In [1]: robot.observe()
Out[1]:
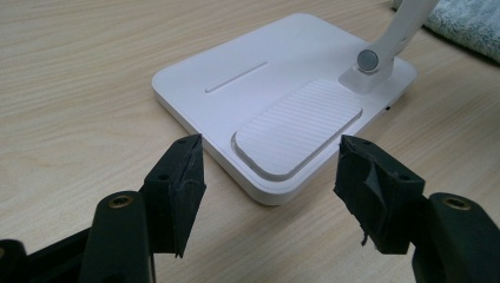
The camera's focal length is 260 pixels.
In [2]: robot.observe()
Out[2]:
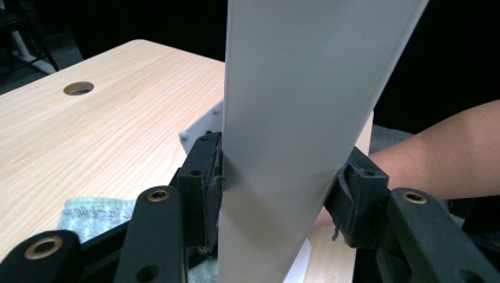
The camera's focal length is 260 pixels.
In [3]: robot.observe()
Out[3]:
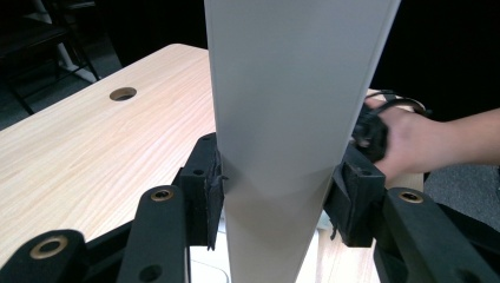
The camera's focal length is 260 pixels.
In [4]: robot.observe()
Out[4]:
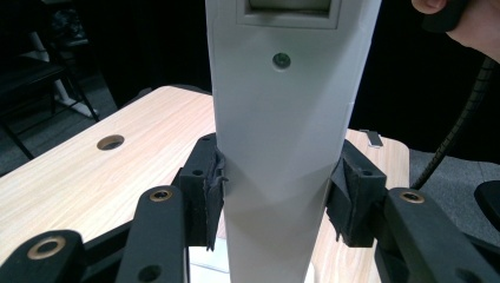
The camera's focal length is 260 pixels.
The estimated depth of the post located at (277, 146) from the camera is 8.4 centimeters.
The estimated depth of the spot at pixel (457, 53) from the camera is 88.5 centimeters.
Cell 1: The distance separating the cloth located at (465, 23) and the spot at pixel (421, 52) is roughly 5.1 centimeters.
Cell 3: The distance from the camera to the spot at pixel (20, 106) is 149.6 centimeters.
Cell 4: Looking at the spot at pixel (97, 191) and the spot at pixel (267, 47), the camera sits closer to the spot at pixel (267, 47).
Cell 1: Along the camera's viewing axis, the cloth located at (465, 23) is 24.7 centimeters out.
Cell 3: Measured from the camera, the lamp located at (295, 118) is 7.6 centimeters away.
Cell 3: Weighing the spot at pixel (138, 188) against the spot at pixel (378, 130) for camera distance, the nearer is the spot at pixel (378, 130).
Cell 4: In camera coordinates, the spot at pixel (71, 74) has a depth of 139.8 centimeters.
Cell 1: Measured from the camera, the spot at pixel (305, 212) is 13.8 centimeters away.
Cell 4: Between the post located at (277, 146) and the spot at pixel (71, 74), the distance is 168.7 centimeters.
